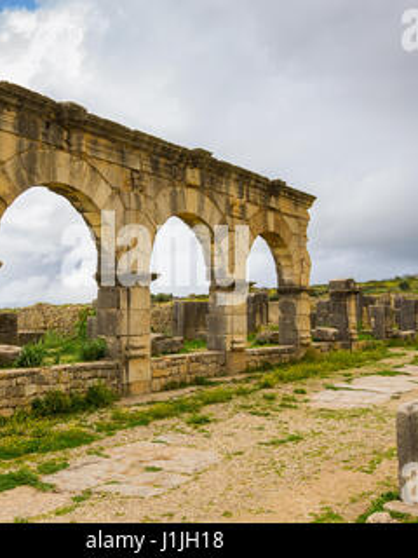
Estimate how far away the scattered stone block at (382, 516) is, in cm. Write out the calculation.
Edges: (365, 520), (396, 519)
Physical size ≈ 20.1 cm
Size in pixels = sqrt((396 - 365)^2 + (520 - 519)^2) = 31 px
Focal length ≈ 570 px
Distance from the camera = focal length * physical size / size in pixels = 570 * 20.1 / 31 = 369.6 cm
